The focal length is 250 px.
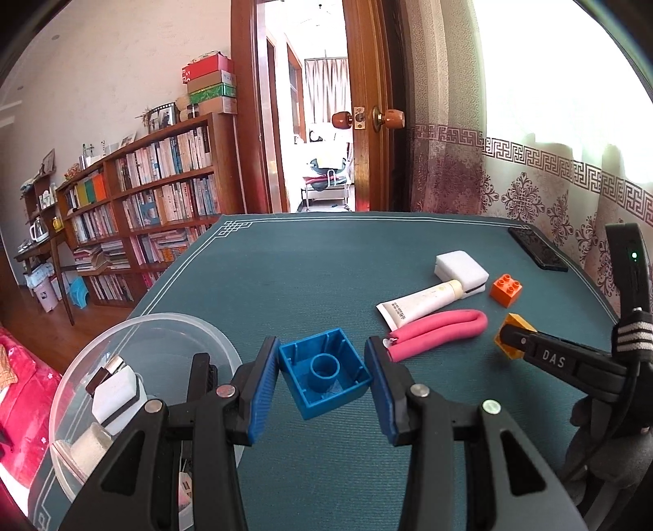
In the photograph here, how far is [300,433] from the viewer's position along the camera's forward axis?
16.4 cm

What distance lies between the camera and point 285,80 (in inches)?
83.01

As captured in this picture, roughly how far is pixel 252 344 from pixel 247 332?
1.9 cm

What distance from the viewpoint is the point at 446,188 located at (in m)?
0.604

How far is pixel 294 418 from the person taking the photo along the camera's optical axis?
0.574 ft

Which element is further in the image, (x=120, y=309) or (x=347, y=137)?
(x=347, y=137)

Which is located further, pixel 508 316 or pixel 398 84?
pixel 398 84

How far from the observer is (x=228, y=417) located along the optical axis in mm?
70

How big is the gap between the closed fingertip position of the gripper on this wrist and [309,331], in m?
0.127

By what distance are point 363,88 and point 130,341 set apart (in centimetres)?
63.8

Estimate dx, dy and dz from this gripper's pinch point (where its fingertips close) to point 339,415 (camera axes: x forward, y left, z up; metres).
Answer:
(0.045, -0.014, -0.072)

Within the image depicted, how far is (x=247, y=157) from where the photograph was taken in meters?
1.187

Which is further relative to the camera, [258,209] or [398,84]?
[258,209]

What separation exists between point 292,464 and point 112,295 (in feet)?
7.204

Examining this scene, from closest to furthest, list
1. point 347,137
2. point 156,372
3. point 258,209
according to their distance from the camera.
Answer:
point 156,372 < point 258,209 < point 347,137

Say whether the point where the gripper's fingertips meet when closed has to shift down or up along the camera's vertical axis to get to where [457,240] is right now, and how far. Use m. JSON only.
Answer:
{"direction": "up", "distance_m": 0.104}

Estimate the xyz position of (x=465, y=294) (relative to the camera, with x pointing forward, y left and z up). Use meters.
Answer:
(0.265, -0.172, -0.019)

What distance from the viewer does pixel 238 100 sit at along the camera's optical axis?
1006 mm

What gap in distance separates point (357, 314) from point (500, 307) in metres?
0.184

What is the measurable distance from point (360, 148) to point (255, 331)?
0.483m

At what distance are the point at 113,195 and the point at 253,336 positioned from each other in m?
1.588

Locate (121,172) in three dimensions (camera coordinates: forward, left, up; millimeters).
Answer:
(1067, 1227, 651)

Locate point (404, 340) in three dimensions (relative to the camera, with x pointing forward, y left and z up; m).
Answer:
(0.220, -0.077, -0.057)

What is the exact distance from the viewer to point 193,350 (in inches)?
8.54

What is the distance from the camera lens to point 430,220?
19.12 inches

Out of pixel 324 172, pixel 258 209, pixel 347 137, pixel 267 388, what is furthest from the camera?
pixel 347 137

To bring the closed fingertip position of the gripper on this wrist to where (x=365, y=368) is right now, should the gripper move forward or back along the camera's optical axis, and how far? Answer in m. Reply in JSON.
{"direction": "back", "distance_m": 0.024}
